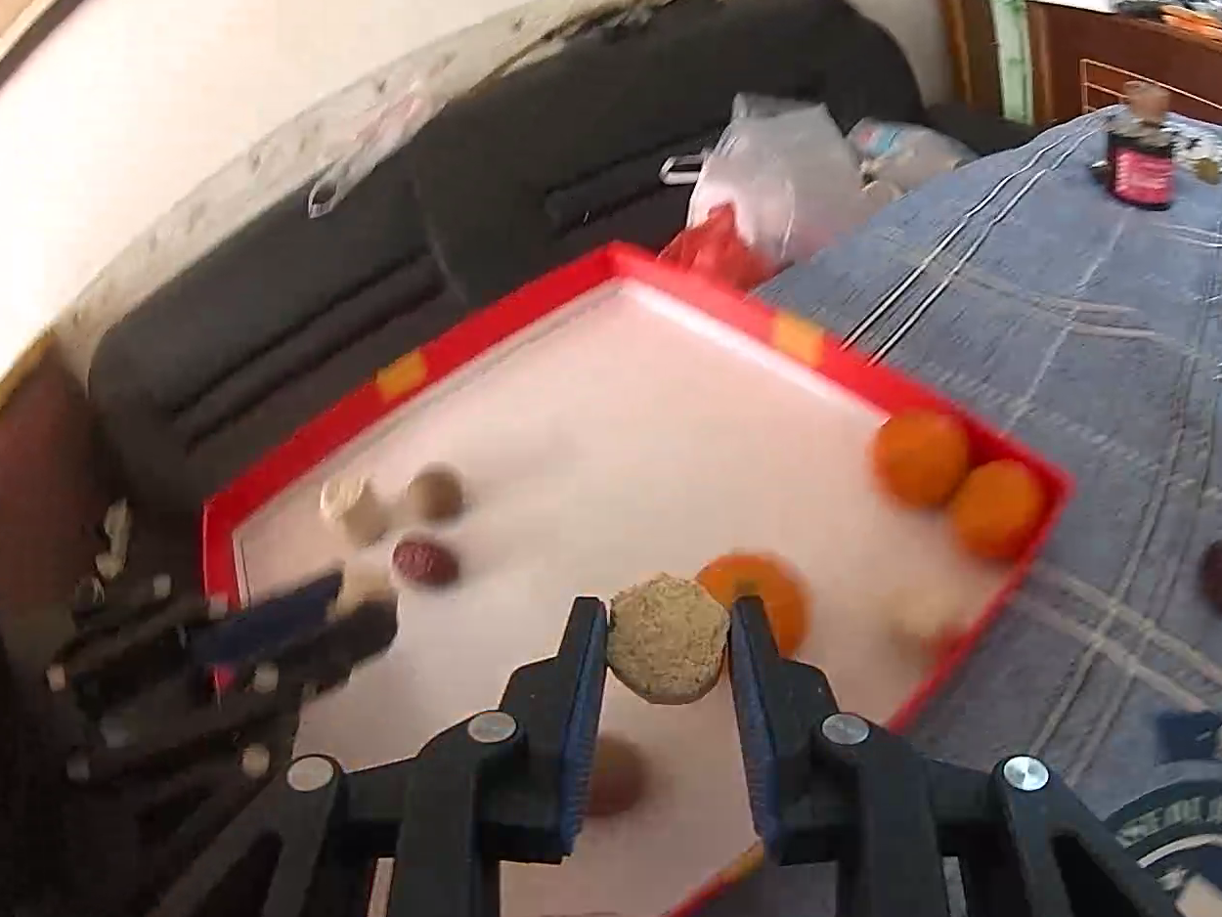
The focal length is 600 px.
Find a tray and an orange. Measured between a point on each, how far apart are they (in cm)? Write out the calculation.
Tray: pixel (629, 417), depth ≈ 25.4 cm
Orange: pixel (731, 577), depth ≈ 15.7 cm
Difference across the image ≈ 5.9 cm
Depth difference = 25.4 − 15.7 = 9.7 cm
Straight-line distance = √(difference across the image² + depth difference²) = √(5.9² + 9.7²) = 11.4 cm
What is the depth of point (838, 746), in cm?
7.3
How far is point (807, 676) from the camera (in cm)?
9.2
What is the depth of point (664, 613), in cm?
11.8
